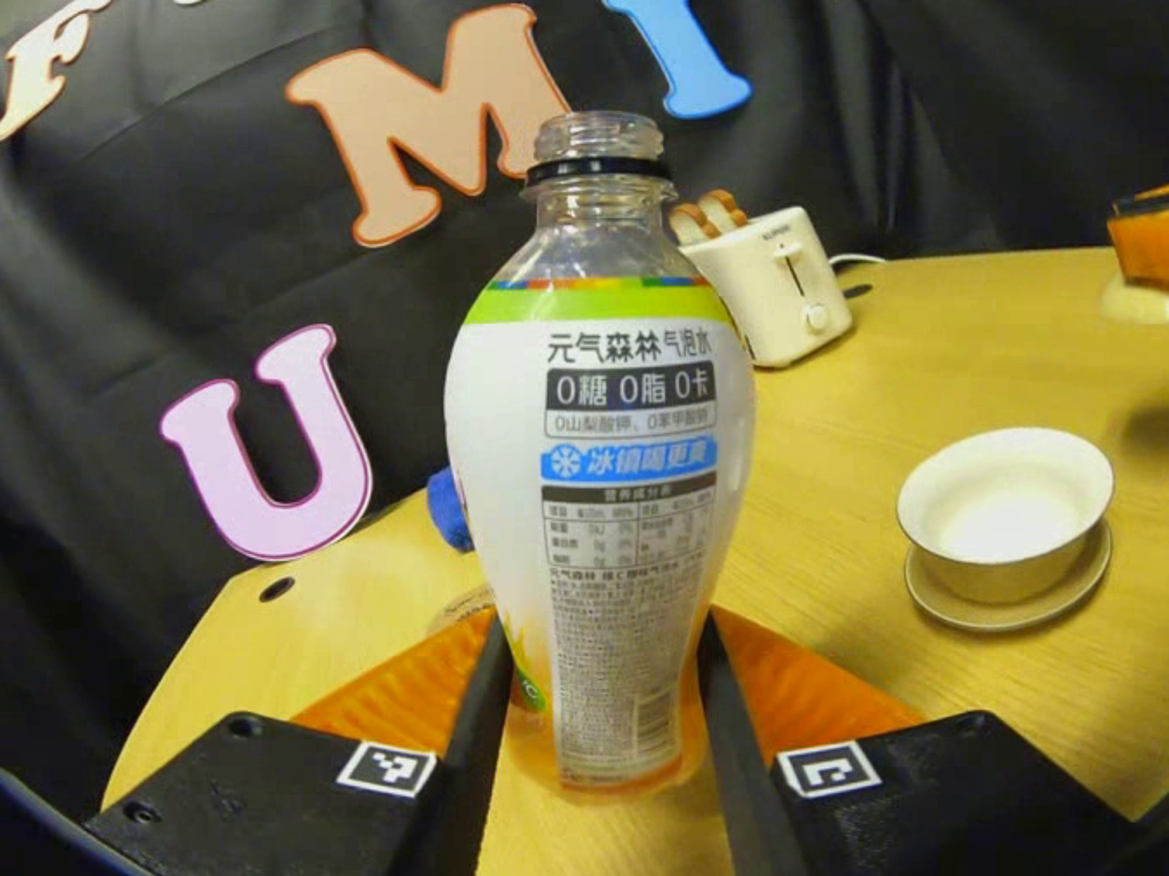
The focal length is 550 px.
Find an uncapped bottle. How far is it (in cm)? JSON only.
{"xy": [596, 471], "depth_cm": 8.0}
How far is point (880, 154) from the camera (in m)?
0.888
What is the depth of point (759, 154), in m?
0.826
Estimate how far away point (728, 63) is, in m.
0.794
